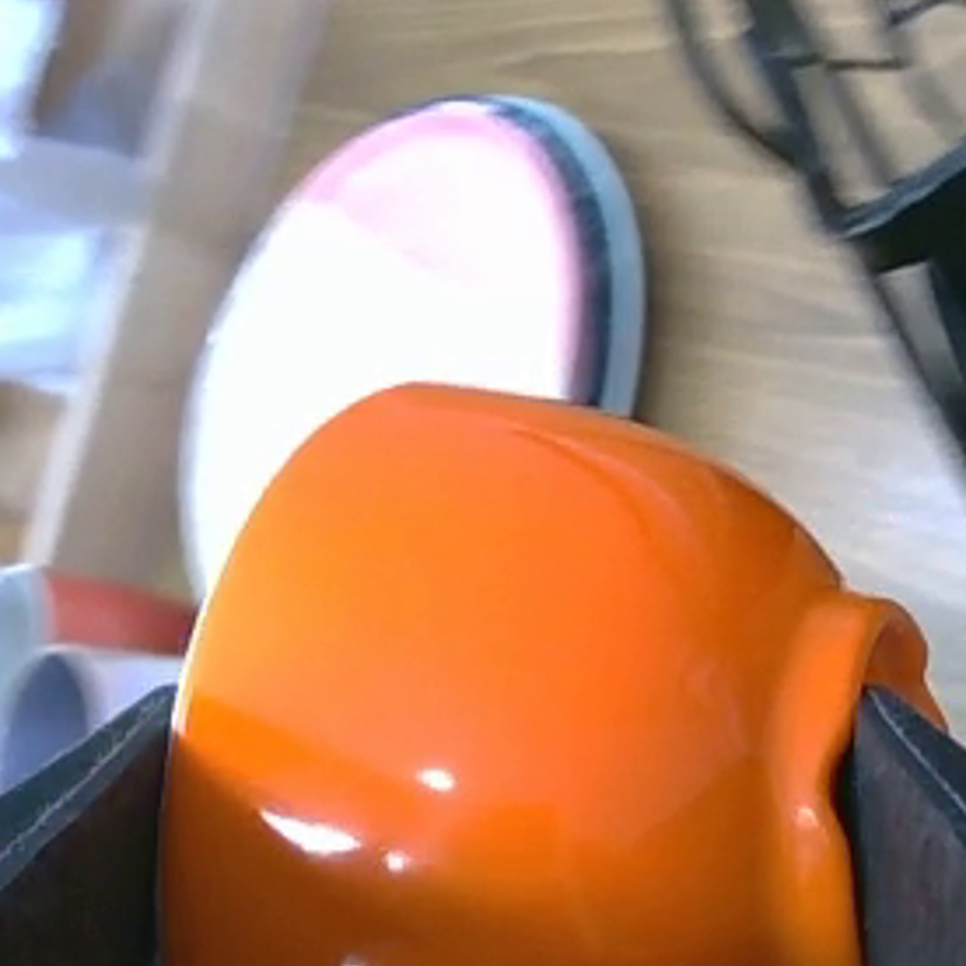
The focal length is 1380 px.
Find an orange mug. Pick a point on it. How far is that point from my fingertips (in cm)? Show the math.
Where the fingertips would meet: at (523, 718), depth ≈ 14.9 cm
Orange mug: at (505, 880), depth ≈ 11.7 cm
Forward = object depth - fingertip depth = 11.7 - 14.9 = -3.2 cm
Right of the fingertips ≈ 0.0 cm
Down from the fingertips ≈ 1.0 cm
Straight-line distance = √(forward² + right² + down²) = √((-3.2)² + 0.0² + 1.0²) = 3.4 cm
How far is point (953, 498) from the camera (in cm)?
36.3
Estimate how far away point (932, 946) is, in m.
0.104
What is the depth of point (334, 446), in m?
0.147
